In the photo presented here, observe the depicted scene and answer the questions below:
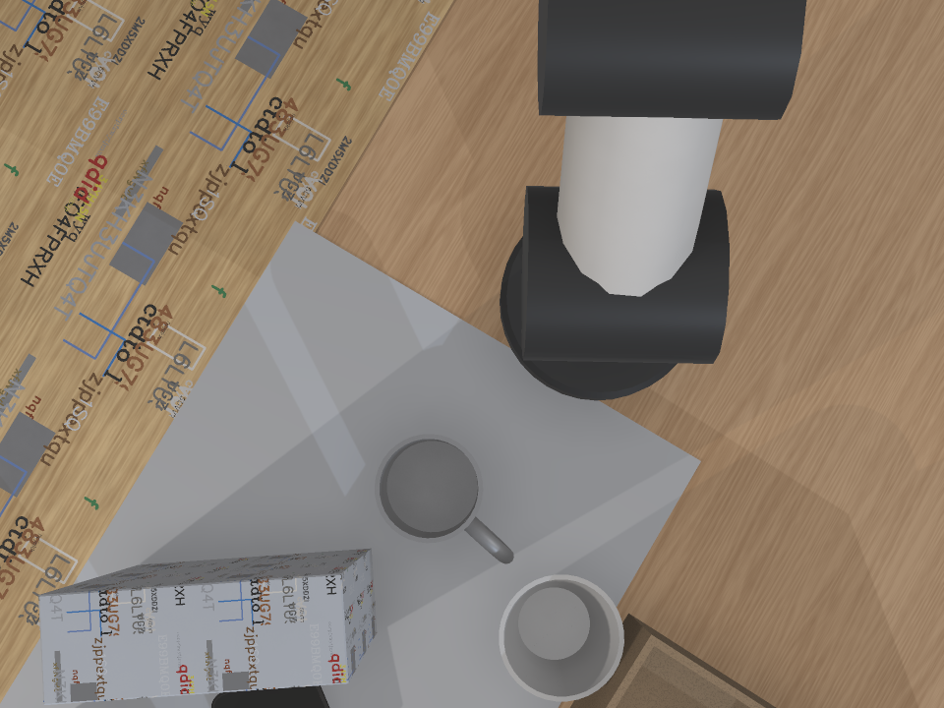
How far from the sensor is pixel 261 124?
1.791 m

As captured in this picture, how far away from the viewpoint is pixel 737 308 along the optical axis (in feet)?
3.165

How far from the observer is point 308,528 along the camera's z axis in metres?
0.952

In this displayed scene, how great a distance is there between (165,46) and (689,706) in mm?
1187

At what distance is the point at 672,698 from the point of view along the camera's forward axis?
0.941 m

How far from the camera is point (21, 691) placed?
94.4 centimetres

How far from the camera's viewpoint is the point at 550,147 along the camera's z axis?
97.3cm

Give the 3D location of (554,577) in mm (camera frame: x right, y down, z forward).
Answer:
(50, 137, 868)

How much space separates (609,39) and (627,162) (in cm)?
8.8

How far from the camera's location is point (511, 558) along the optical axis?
2.940 ft

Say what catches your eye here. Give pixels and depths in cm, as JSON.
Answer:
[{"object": "box", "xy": [208, 627], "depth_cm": 72.8}]

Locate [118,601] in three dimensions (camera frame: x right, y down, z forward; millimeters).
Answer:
(-182, 127, 729)

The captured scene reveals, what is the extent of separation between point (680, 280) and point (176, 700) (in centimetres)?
44.7

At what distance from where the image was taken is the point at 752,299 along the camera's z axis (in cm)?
96.5

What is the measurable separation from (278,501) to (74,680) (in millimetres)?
248

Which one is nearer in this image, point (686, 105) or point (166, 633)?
point (686, 105)

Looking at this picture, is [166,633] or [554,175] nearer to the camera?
[166,633]

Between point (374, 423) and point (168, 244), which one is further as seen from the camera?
point (168, 244)
